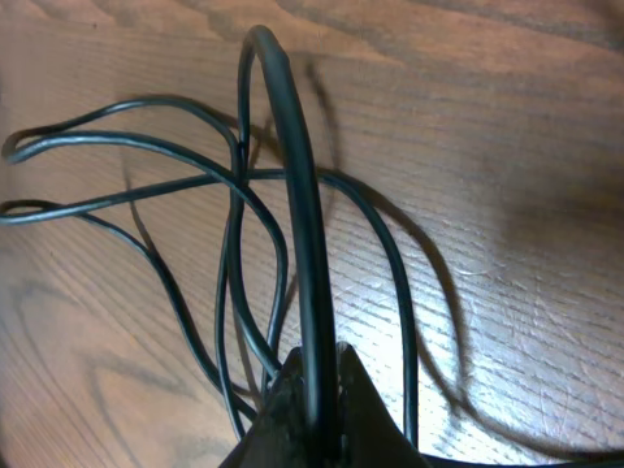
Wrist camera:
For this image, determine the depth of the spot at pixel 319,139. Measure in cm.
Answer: About 18 cm.
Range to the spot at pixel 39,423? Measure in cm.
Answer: 33 cm, roughly.
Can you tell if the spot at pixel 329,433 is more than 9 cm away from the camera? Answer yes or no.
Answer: No
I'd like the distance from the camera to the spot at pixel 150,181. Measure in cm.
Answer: It's 24 cm away.
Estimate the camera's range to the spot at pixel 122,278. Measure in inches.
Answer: Estimated at 10 in.
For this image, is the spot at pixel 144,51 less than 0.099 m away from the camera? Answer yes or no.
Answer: No
